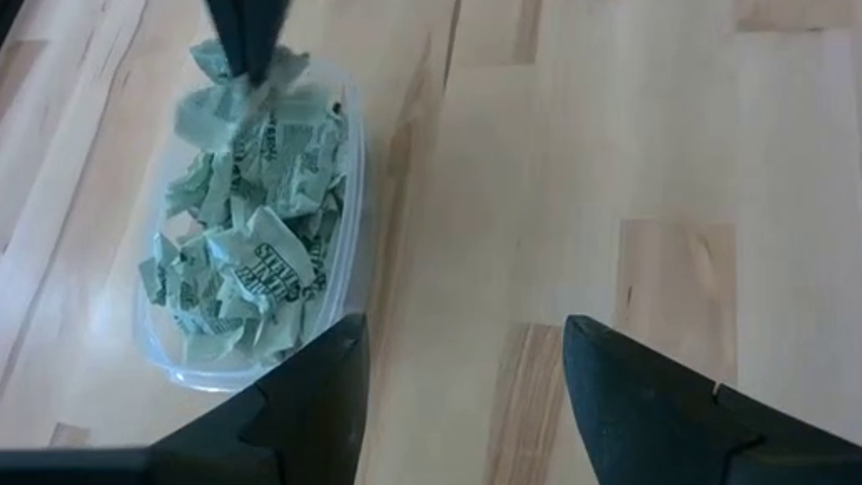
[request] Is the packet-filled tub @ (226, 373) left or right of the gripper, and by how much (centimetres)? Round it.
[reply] left: 8
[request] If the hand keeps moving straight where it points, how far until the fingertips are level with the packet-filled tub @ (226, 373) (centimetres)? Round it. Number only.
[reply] 8
